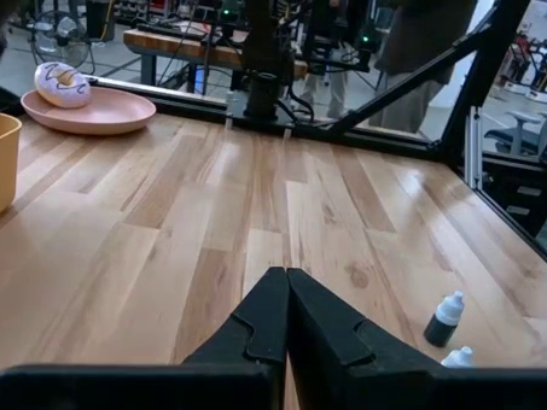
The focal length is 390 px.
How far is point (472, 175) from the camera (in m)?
0.65
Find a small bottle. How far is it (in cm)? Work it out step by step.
Location: (443, 321)
Opposite edges: (432, 342), (461, 292)
Apparent size = sqrt((461 - 432)^2 + (342 - 292)^2) = 58 px
Physical size: about 4.7 cm
Depth = focal length * physical size / apparent size = 390 * 4.7 / 58 = 31.6 cm
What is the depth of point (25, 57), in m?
2.87
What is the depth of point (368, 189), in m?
0.57
